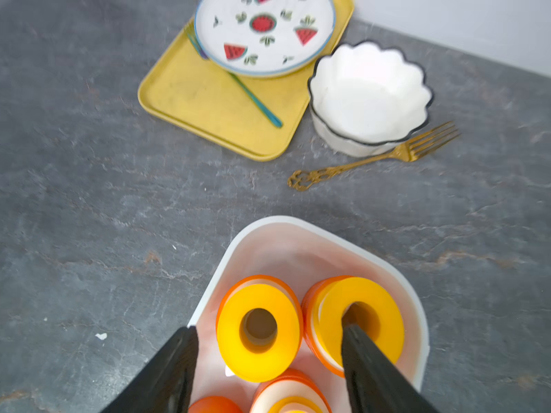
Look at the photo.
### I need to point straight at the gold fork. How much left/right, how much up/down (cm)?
12.7 right and 0.7 up

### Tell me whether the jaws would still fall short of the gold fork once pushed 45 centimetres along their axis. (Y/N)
N.

